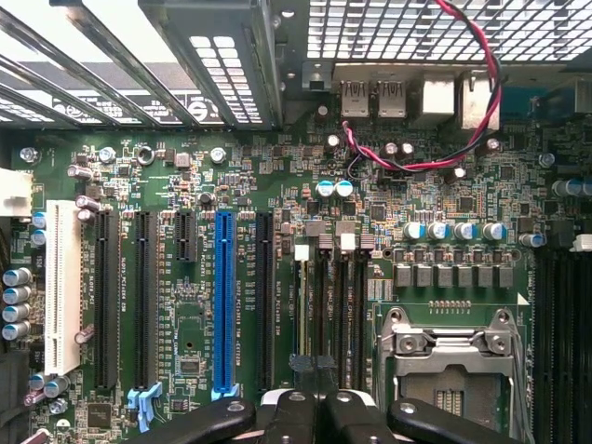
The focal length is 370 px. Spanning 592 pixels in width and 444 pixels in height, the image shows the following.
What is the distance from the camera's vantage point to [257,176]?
0.629ft

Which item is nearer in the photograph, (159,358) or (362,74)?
(362,74)

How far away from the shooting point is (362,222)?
0.191 meters

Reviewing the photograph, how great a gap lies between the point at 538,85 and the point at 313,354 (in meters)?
0.171

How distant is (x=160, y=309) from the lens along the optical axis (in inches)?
7.51

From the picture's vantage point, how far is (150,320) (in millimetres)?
186

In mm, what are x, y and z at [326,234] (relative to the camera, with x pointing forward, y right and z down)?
(173, 14, 6)

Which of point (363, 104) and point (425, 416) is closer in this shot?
point (425, 416)

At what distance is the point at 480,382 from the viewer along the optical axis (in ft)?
0.611

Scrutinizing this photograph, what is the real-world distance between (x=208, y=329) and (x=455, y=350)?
0.127m

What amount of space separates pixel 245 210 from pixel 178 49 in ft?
0.323

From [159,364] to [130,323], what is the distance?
26mm

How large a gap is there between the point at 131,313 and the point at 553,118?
0.237 meters

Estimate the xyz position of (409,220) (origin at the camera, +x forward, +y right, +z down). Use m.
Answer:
(0.191, 0.059, -0.001)

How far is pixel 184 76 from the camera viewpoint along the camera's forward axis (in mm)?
132

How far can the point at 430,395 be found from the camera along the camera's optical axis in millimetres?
186

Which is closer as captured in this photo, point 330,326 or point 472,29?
point 472,29

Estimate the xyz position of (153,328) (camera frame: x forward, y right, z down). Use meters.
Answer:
(0.188, -0.074, 0.055)

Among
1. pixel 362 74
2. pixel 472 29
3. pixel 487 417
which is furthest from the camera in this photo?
pixel 487 417

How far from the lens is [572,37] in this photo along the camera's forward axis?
0.135 m

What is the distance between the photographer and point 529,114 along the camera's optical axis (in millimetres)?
189

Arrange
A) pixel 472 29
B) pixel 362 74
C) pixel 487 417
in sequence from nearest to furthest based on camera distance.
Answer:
pixel 472 29
pixel 362 74
pixel 487 417

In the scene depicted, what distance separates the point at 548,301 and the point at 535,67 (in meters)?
0.115
